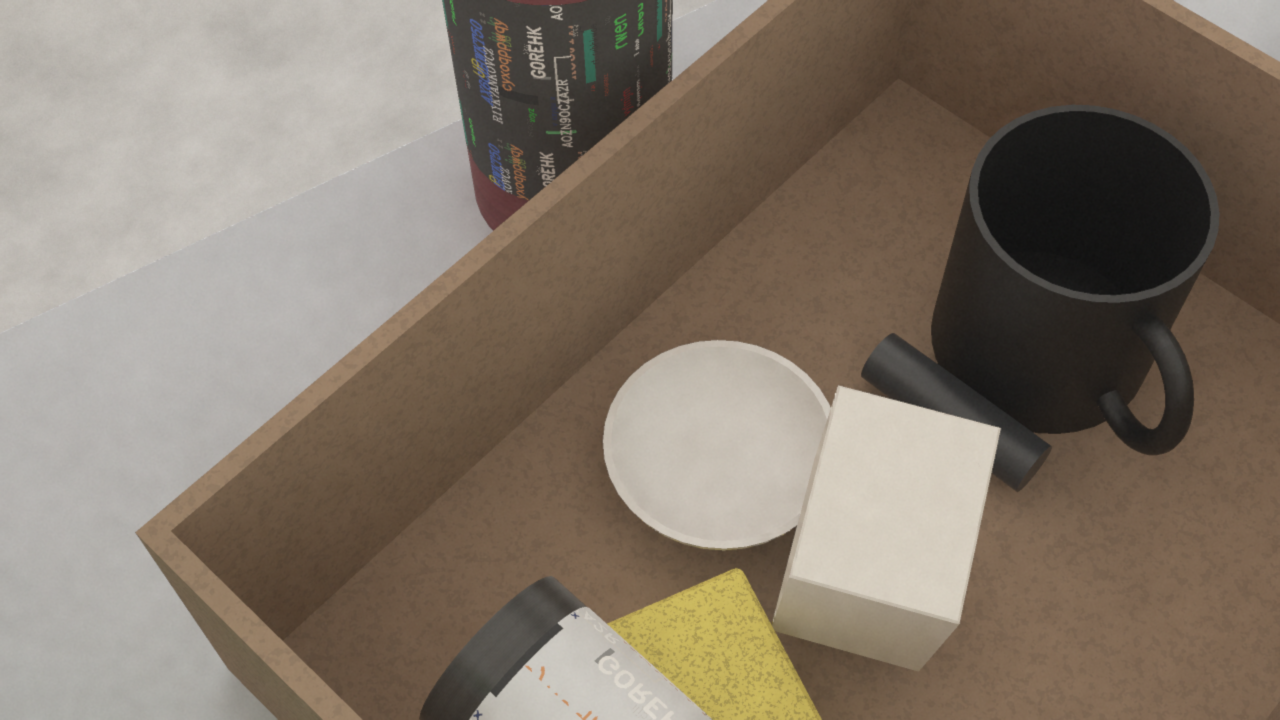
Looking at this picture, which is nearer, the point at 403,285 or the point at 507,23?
the point at 507,23

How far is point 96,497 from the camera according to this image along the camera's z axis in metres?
0.619

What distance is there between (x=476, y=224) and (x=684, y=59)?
0.434 ft

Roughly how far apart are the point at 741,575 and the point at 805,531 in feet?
0.218

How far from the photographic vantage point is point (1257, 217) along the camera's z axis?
0.619 meters

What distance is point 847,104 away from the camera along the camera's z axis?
27.29 inches

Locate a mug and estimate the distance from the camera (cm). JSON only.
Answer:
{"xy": [1084, 235], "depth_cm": 64.8}

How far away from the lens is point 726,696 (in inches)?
21.04

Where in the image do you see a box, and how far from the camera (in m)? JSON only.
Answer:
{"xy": [887, 529], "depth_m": 0.498}

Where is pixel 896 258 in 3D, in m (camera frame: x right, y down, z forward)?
(0.110, -0.043, 0.670)

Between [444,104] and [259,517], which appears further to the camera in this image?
[444,104]

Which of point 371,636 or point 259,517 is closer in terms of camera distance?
point 259,517

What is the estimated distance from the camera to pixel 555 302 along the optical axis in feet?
1.929

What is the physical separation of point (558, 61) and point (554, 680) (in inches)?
8.93

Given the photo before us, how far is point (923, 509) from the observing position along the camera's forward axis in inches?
19.70

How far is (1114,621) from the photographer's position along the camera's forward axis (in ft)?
1.913

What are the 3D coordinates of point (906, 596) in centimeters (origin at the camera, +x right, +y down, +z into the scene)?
(8.3, 7.4, 49.0)

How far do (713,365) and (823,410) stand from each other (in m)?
0.050

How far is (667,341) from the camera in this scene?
0.649m
